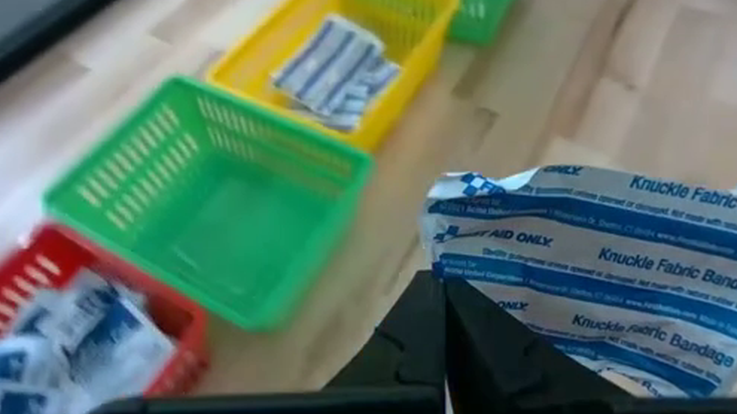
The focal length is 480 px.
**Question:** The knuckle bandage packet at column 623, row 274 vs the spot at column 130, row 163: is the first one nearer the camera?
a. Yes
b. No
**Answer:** a

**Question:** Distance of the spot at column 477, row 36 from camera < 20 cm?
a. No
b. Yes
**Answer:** a

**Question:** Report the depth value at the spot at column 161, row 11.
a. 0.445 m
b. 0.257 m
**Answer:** a

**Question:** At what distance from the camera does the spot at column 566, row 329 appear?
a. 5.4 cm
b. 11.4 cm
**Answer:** b

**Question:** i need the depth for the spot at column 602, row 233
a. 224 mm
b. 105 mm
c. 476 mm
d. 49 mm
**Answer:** b

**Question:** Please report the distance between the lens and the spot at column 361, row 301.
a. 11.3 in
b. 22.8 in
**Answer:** a

